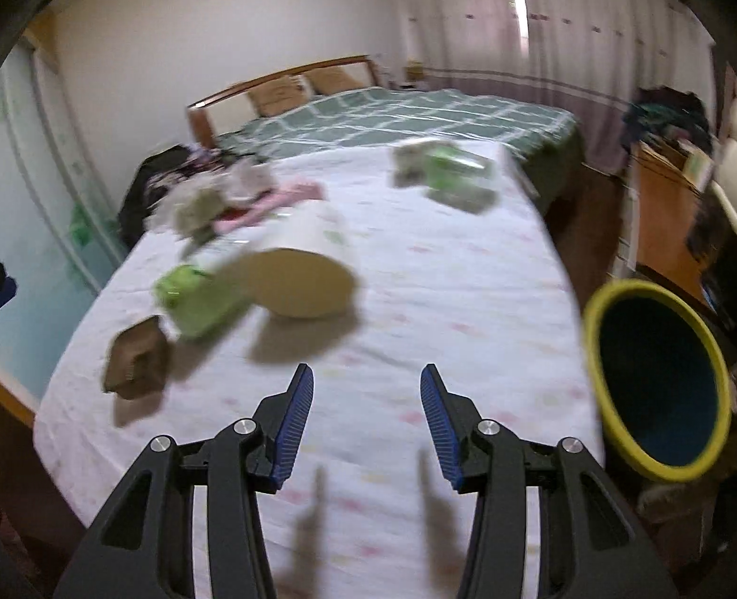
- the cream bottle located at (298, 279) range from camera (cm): 18.6
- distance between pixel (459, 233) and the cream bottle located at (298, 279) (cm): 15.7
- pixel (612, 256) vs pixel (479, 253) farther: pixel (612, 256)
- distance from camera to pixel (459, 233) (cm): 25.8
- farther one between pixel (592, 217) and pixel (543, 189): pixel (592, 217)
